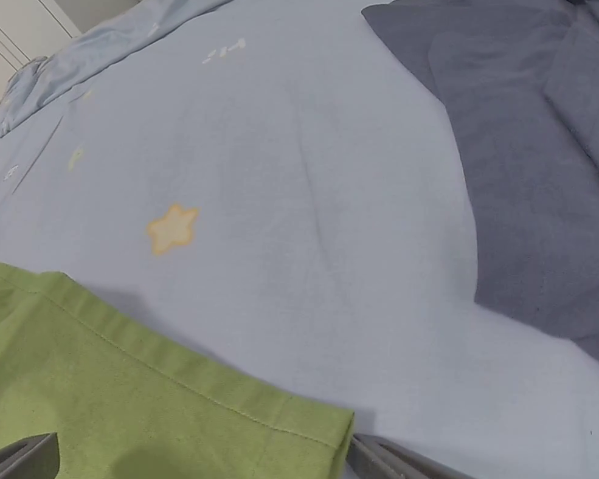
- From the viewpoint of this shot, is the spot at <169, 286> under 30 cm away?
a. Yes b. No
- a.
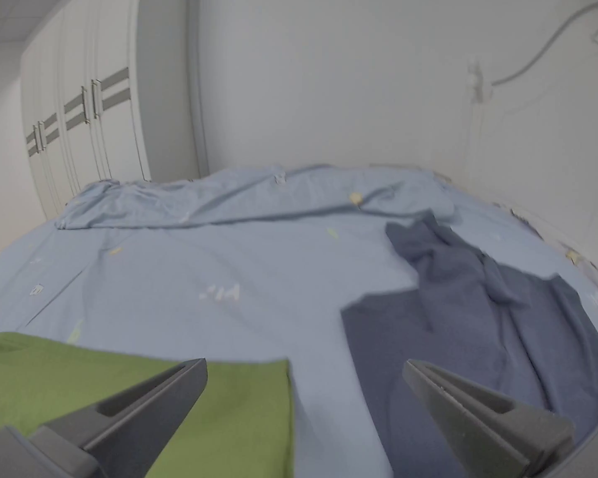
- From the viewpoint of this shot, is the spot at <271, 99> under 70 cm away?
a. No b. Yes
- a.
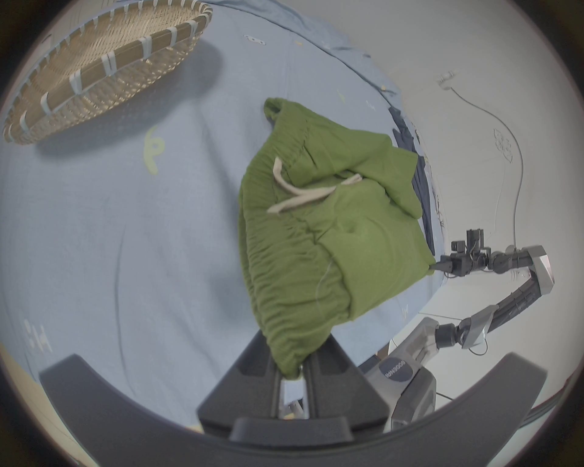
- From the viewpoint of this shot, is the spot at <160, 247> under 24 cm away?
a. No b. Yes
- b.
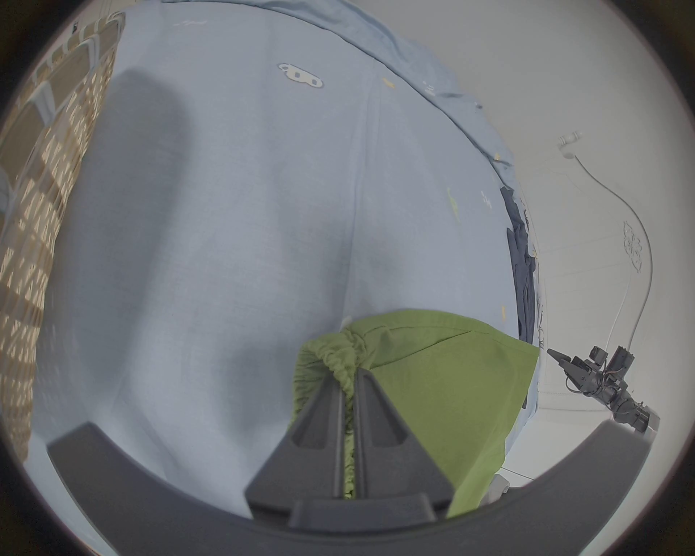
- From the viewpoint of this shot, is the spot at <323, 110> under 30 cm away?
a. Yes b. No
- a.
